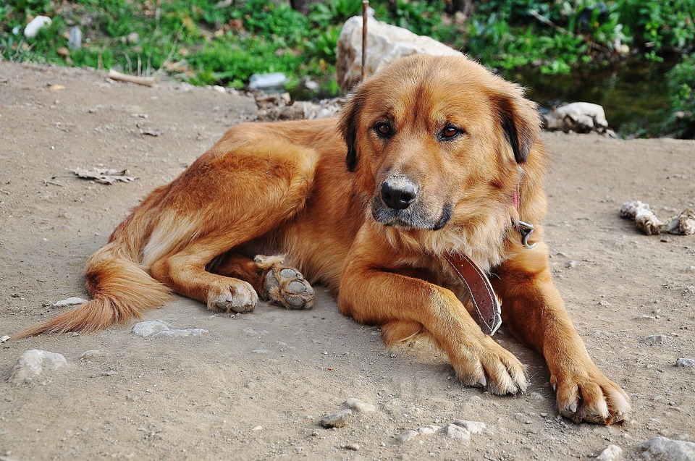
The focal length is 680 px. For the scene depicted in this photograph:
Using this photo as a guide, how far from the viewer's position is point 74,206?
5148 mm

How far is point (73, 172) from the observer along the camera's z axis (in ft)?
18.7

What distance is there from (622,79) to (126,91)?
8.07 metres

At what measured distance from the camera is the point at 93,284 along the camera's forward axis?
3.76 m

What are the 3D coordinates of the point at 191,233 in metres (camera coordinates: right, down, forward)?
(-0.98, 0.02, 4.25)

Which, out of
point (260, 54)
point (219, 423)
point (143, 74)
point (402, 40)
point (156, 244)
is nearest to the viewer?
point (219, 423)

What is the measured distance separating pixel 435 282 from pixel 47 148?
4096 mm

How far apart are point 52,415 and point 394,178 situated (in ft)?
5.50

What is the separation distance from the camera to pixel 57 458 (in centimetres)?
219

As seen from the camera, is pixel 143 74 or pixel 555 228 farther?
pixel 143 74

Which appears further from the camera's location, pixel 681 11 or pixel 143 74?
pixel 681 11

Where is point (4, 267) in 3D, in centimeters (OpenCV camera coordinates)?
(-201, 22, 398)

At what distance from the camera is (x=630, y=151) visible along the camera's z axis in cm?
704

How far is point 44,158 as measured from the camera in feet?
19.3

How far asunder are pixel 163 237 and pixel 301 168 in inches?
38.2

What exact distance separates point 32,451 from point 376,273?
1.88 metres

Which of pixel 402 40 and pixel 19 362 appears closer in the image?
pixel 19 362

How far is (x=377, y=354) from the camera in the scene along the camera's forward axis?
126 inches

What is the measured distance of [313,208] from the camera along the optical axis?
4.49 m

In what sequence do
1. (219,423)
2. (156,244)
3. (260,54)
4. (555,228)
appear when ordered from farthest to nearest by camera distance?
(260,54) → (555,228) → (156,244) → (219,423)

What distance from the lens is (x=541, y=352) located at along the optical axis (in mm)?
3189

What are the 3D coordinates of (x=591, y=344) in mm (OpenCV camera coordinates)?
(1188, 552, 3297)

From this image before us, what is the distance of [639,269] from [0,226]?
424 centimetres
